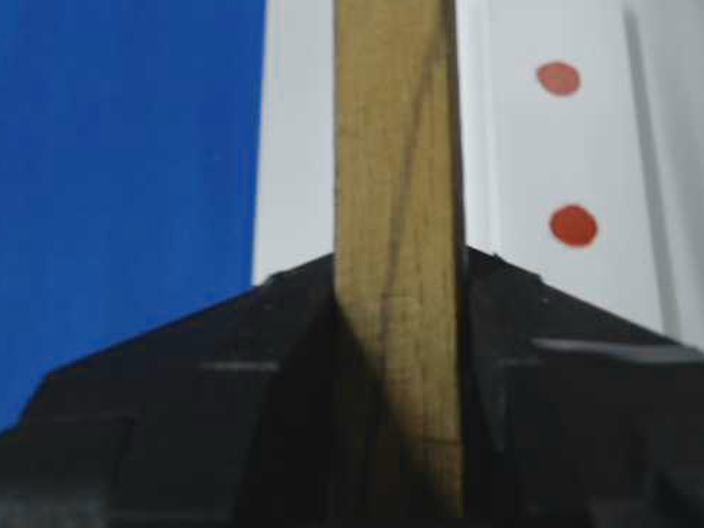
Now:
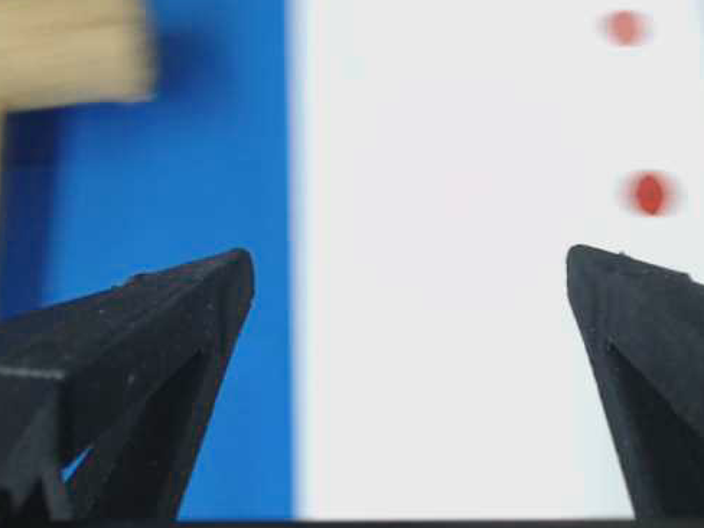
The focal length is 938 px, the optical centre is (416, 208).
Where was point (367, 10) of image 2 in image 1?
hidden
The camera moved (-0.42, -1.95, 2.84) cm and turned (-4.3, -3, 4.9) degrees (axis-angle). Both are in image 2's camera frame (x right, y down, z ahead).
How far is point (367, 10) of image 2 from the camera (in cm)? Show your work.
Same point in image 1: hidden, so can't triangulate
Depth ~ 32.5 cm
